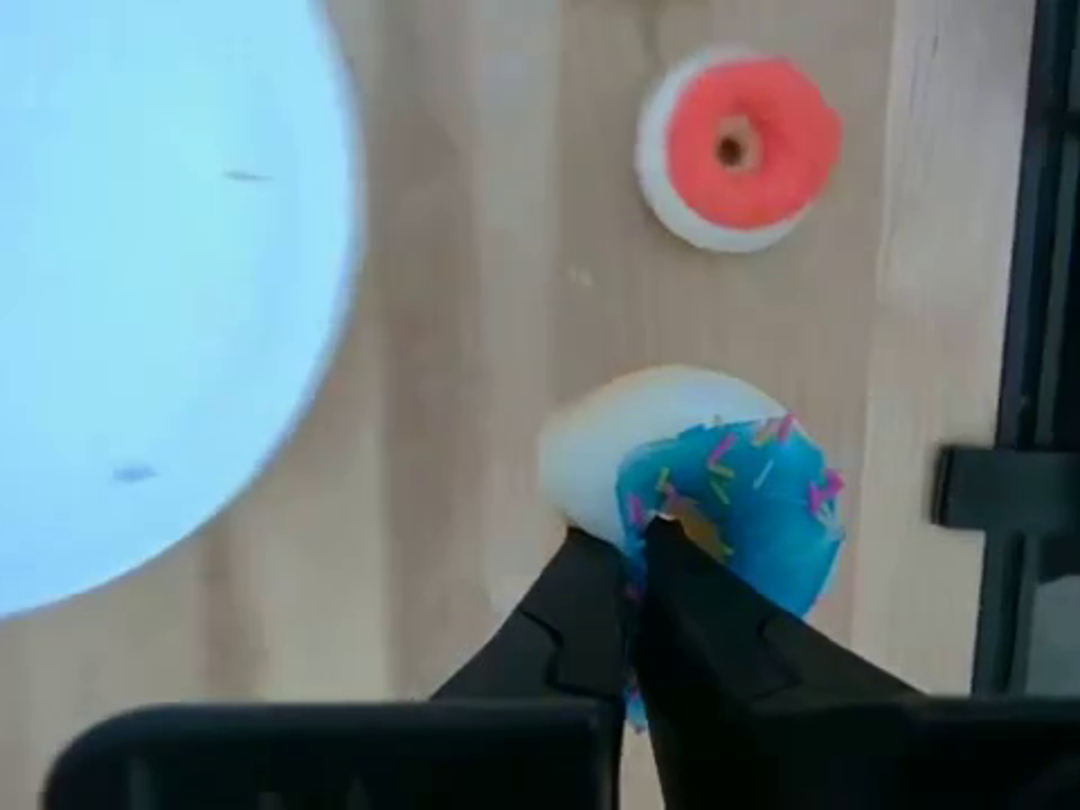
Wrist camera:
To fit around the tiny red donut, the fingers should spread 53 mm.
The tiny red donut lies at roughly 215 mm from the camera.
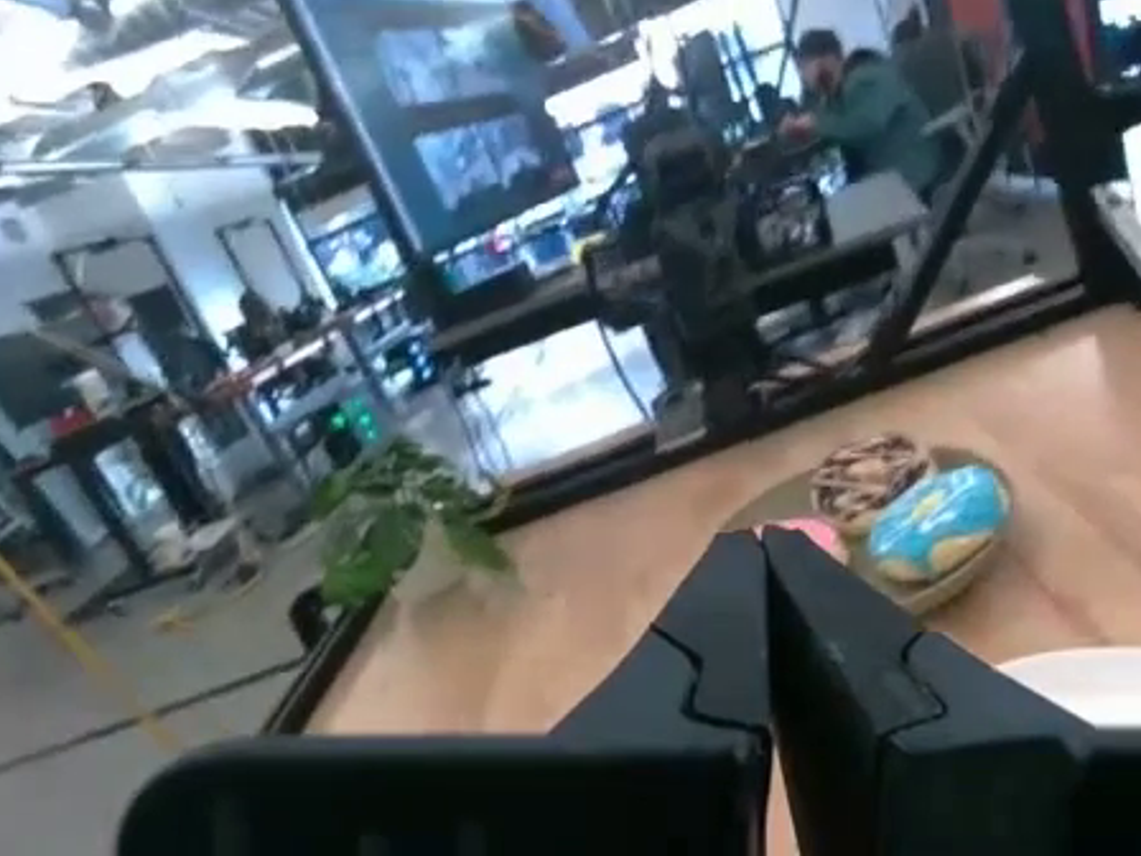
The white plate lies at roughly 343 mm from the camera.
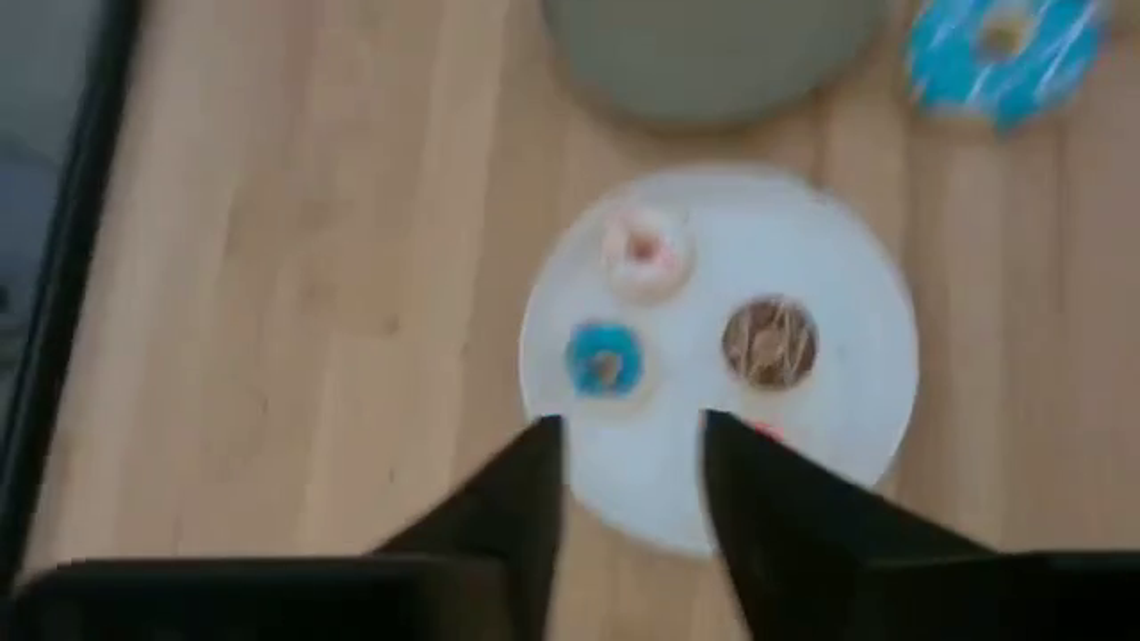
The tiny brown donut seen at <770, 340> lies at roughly 314 mm from the camera.
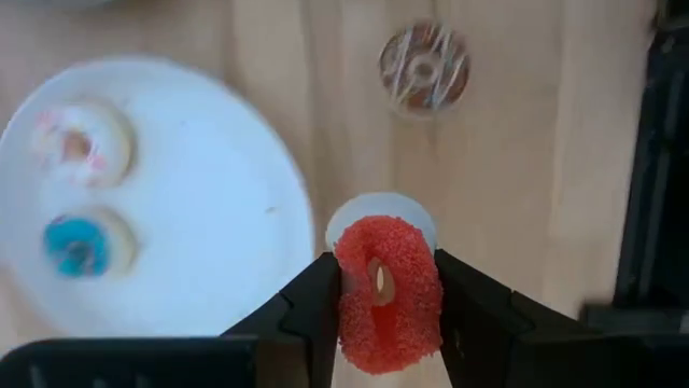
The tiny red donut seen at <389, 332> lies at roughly 89 mm from the camera.
